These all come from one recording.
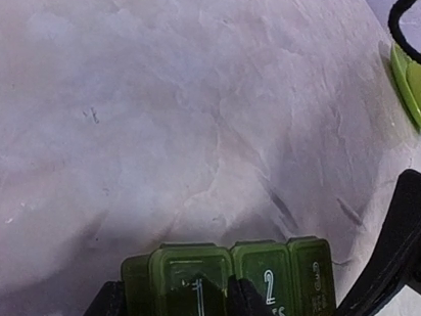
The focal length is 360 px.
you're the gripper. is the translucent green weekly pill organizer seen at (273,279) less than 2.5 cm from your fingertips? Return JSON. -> {"value": false}
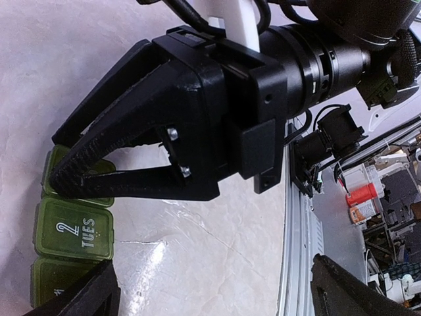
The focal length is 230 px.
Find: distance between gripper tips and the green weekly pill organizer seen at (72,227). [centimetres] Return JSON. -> {"value_cm": 7.0}
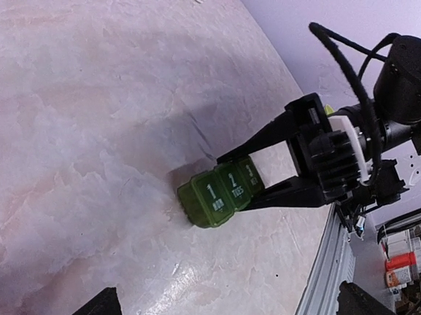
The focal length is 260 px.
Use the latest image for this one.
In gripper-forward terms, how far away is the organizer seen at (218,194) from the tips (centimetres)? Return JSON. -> {"value_cm": 10.9}
